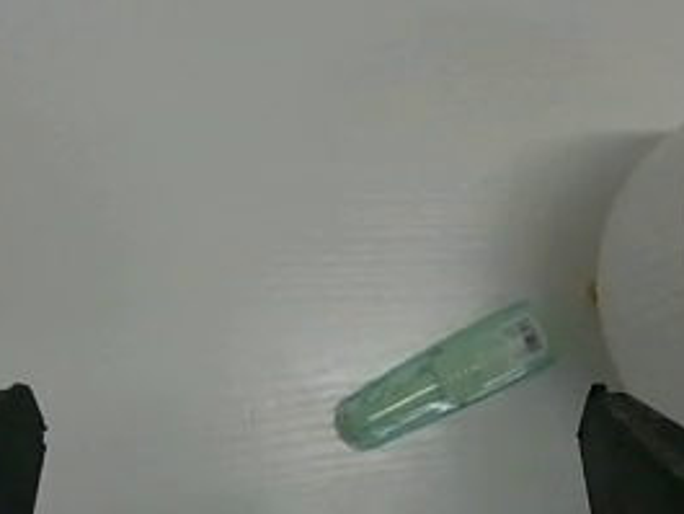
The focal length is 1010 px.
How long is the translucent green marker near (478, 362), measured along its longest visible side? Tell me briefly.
The object referred to as the translucent green marker near (478, 362) is roughly 0.085m long.
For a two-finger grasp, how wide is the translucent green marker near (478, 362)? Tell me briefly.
The true width of the translucent green marker near (478, 362) is 0.024m.
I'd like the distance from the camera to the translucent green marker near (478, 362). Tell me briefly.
In camera coordinates, the translucent green marker near (478, 362) has a depth of 0.369m.
